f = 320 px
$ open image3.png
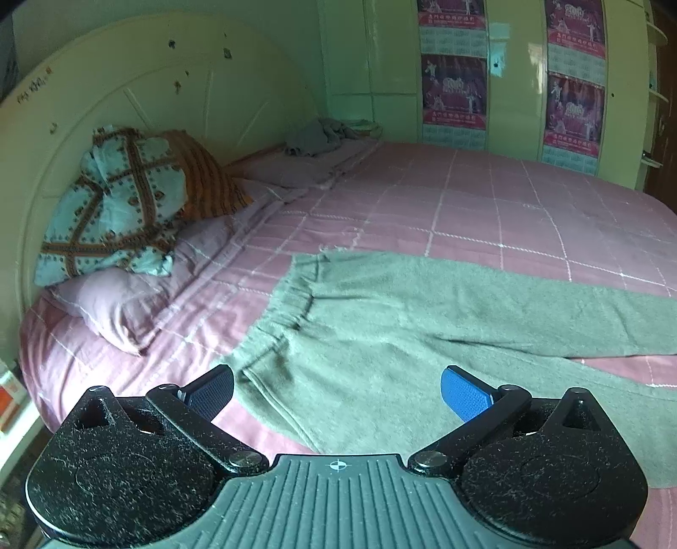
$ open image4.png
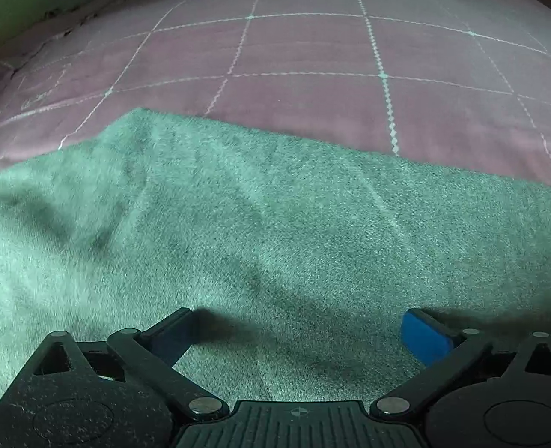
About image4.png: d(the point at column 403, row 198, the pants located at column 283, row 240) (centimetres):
7
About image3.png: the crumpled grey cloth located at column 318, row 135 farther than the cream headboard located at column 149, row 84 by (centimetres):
54
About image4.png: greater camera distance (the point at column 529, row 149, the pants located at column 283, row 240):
point at column 529, row 149
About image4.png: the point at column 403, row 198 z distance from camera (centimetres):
16
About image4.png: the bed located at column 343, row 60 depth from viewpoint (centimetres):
28
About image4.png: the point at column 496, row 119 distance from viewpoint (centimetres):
21
